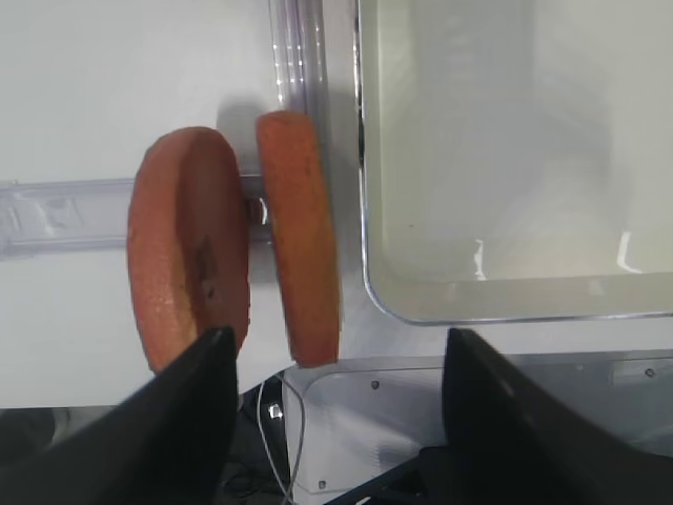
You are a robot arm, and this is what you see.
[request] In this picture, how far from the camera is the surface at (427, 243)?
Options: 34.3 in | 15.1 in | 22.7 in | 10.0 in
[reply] 10.0 in
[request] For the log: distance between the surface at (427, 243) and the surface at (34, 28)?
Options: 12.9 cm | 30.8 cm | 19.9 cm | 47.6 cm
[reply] 19.9 cm
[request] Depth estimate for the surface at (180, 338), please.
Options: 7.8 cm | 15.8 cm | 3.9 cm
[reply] 15.8 cm
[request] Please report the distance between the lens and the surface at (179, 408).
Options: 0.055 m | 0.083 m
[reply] 0.083 m
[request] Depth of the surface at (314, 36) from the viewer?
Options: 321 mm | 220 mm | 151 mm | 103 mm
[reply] 220 mm
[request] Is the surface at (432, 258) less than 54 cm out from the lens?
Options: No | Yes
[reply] Yes
